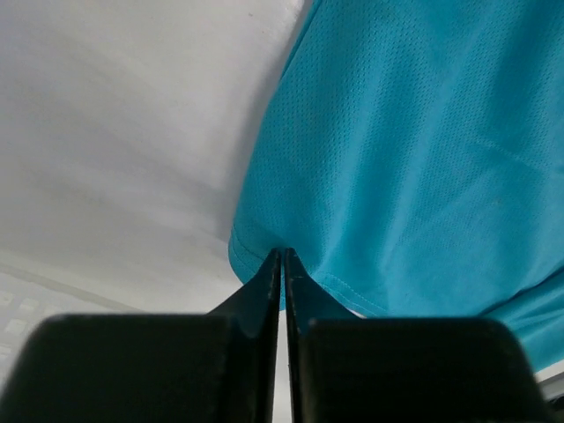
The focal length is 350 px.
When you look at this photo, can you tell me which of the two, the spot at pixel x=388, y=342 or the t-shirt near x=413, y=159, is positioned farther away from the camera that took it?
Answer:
The t-shirt near x=413, y=159 is farther.
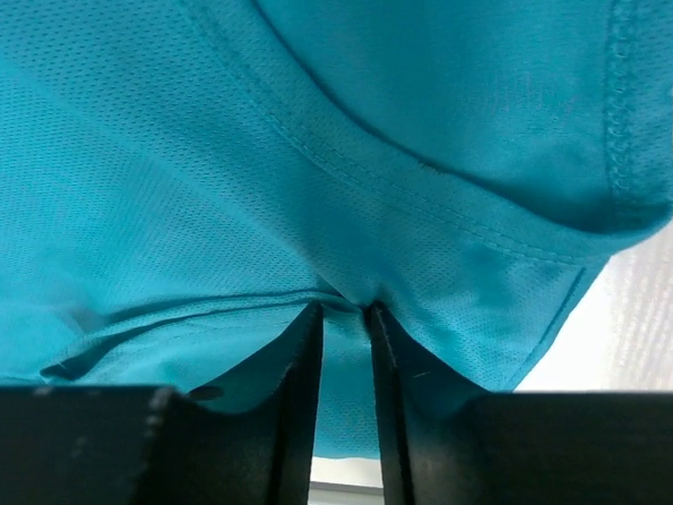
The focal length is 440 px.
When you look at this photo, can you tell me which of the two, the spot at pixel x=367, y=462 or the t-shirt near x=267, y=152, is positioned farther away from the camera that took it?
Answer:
The spot at pixel x=367, y=462 is farther.
